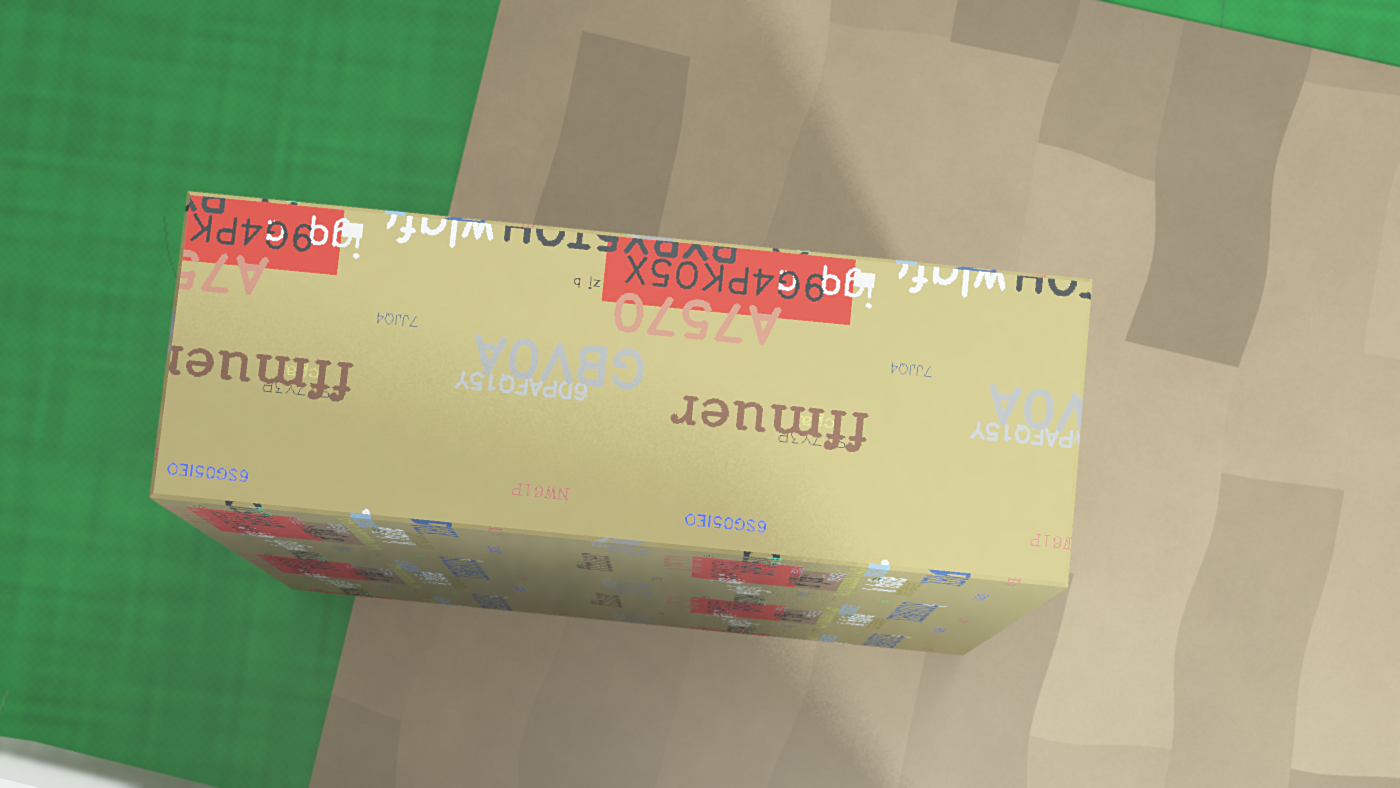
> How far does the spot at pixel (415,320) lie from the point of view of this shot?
Approx. 56.9cm.
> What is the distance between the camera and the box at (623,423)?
Approx. 56.6cm.
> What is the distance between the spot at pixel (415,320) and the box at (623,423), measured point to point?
Approx. 4.4cm.
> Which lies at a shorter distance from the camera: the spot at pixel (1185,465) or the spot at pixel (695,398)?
The spot at pixel (695,398).
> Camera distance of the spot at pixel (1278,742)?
Approx. 76.8cm.
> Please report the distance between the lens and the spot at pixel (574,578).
Approx. 65.2cm.
